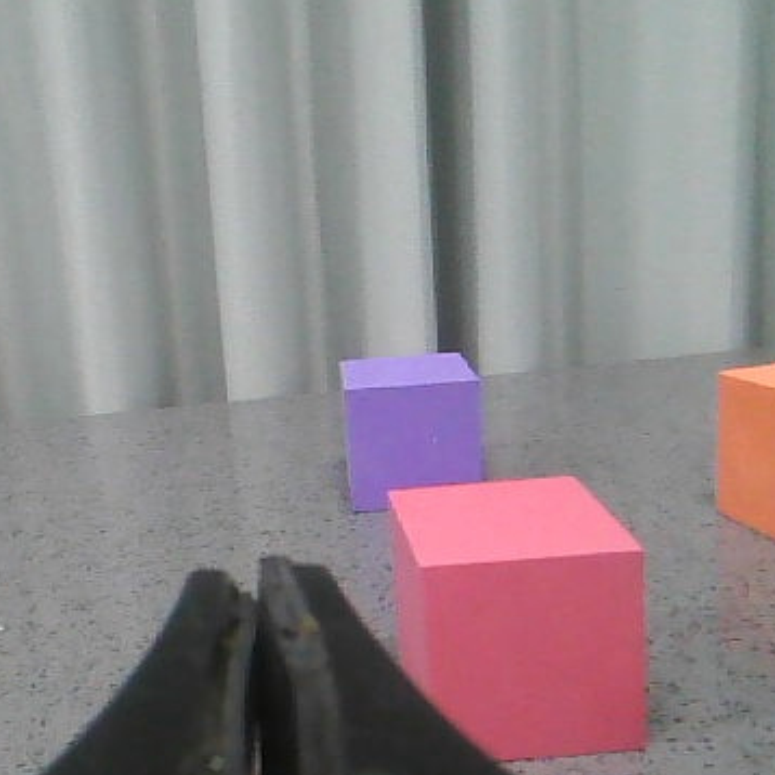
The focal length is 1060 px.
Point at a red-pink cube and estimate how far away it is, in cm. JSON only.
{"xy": [518, 574], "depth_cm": 28.4}
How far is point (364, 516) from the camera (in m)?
0.49
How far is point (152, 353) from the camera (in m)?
0.73
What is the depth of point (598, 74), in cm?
71.0
